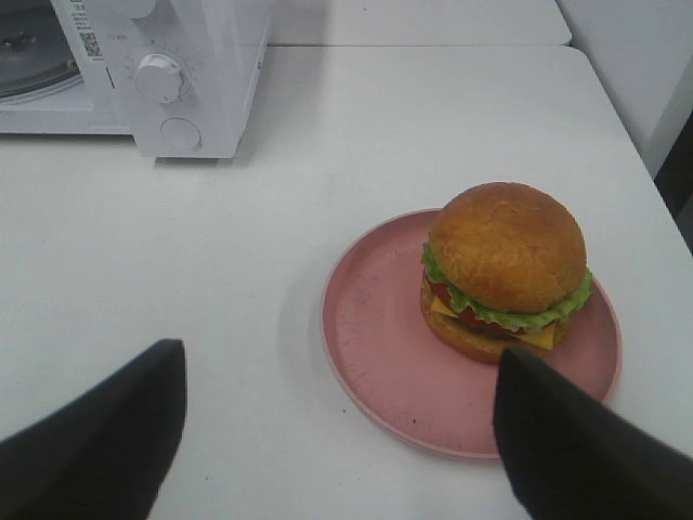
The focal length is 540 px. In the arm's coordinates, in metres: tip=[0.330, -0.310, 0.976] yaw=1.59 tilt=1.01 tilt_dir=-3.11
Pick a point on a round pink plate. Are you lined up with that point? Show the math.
Round pink plate: at (374, 326)
Spot straight below the gripper: below the picture
Gap right in the picture ≈ 0.022 m
Gap up in the picture ≈ 0.140 m
Picture right, in the arm's axes = (cos(yaw), sin(yaw)) = (cos(1.59), sin(1.59)) = (-0.019, 1.000)
Picture up, in the arm's axes = (-sin(yaw), cos(yaw)) = (-1.000, -0.019)
Move = gap right × picture right + gap up × picture up = 0.022 × (-0.019, 1.000) + 0.140 × (-1.000, -0.019) = (-0.140, 0.019) m
Target = tip + move = (0.330, -0.310) + (-0.140, 0.019) = (0.190, -0.291) m
Distance to move = √((-0.140)² + 0.019²) = 0.141 m
Lined up (within 0.02 m)? 0.141 ≥ 0.02, so no
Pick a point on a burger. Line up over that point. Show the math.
Burger: at (508, 272)
Spot straight below the gripper: below the picture
Gap right in the picture ≈ 0.099 m
Gap up in the picture ≈ 0.132 m
Picture right, in the arm's axes = (cos(yaw), sin(yaw)) = (cos(1.59), sin(1.59)) = (-0.019, 1.000)
Picture up, in the arm's axes = (-sin(yaw), cos(yaw)) = (-1.000, -0.019)
Move = gap right × picture right + gap up × picture up = 0.099 × (-0.019, 1.000) + 0.132 × (-1.000, -0.019) = (-0.134, 0.096) m
Target = tip + move = (0.330, -0.310) + (-0.134, 0.096) = (0.196, -0.214) m
Distance to move = √((-0.134)² + 0.096²) = 0.165 m
Lined up before the move (within 0.02 m)? 0.165 ≥ 0.02, so no
